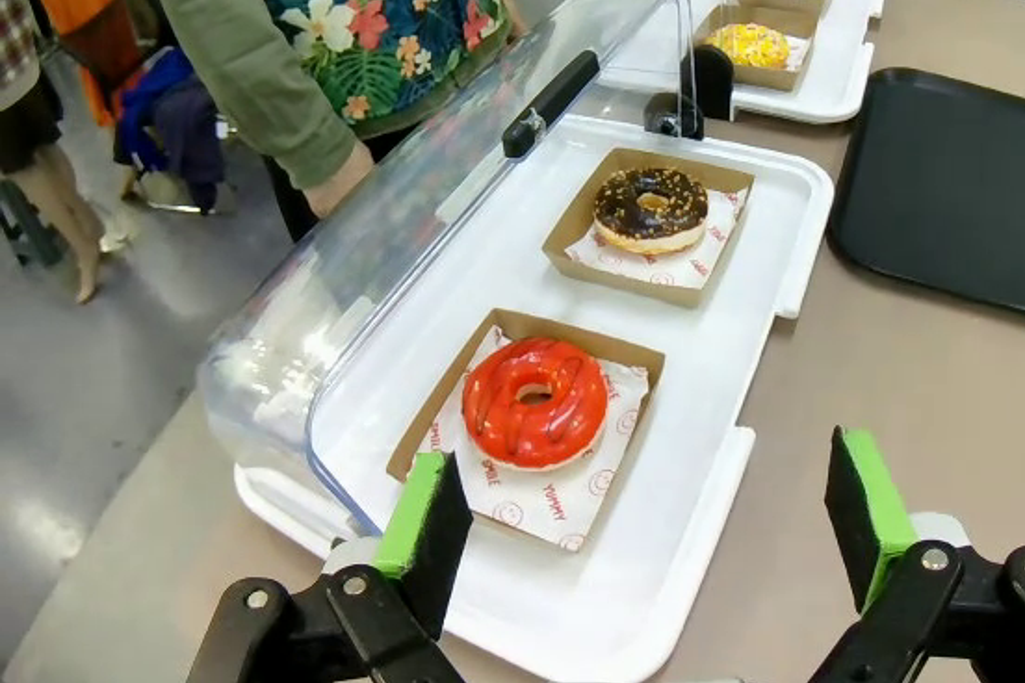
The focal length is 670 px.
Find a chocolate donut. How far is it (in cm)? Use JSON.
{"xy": [650, 208], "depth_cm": 55.2}
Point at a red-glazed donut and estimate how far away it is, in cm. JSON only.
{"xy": [533, 398], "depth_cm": 43.2}
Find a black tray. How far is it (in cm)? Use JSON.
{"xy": [968, 197], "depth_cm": 56.1}
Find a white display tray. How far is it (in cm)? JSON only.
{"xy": [596, 615], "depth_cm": 34.3}
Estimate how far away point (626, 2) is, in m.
0.47
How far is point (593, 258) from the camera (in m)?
0.53
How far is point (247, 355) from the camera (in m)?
0.29
